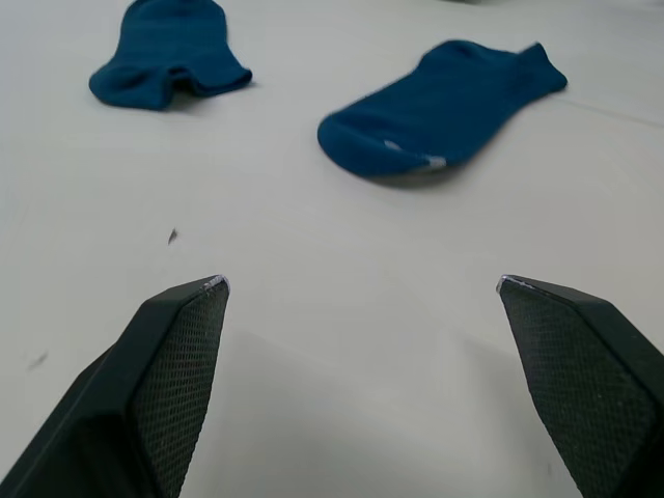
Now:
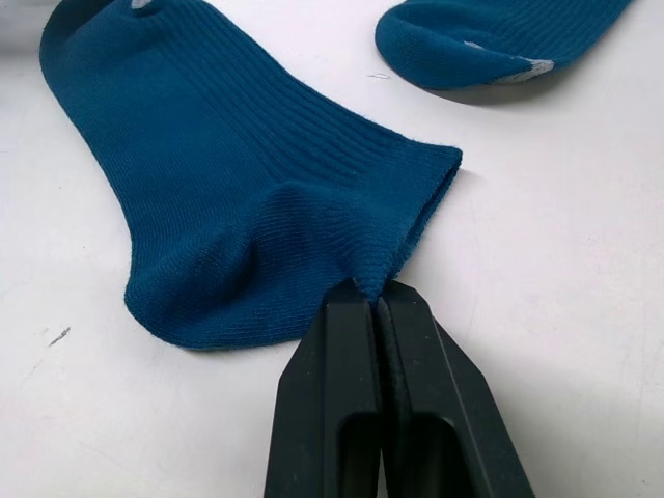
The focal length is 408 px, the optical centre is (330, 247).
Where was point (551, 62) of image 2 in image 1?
[444, 160]
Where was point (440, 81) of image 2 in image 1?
[365, 169]
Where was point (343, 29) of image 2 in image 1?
[294, 126]
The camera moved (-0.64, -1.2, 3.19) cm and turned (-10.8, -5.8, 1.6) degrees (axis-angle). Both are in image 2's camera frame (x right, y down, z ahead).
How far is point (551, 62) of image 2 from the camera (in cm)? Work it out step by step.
Same point in image 1: (444, 160)
Lens distortion: small
Corrected for the turn = (444, 160) rotated by (10.8, 5.8, -1.6) degrees = (495, 66)
Parallax in x = 495 - 551 = -56 px
Pixels from centre = 495 - 330 = 165 px
Depth = (focal length * move right - pixels from centre * move ahead) / parallax = (408 * (-0.64) - 165 * 3.19) / (-56) = (-261.12 - 526.35) / (-56) = -787.47 / (-56) = 14.1 cm
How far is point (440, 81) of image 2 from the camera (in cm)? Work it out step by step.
Same point in image 1: (365, 169)
Lens distortion: small
Corrected for the turn = (365, 169) rotated by (10.8, 5.8, -1.6) degrees = (407, 82)
Parallax in x = 407 - 440 = -33 px
Pixels from centre = 407 - 330 = 77 px
Depth = (focal length * move right - pixels from centre * move ahead) / parallax = (408 * (-0.64) - 77 * 3.19) / (-33) = (-261.12 - 245.63) / (-33) = -506.75 / (-33) = 15.4 cm
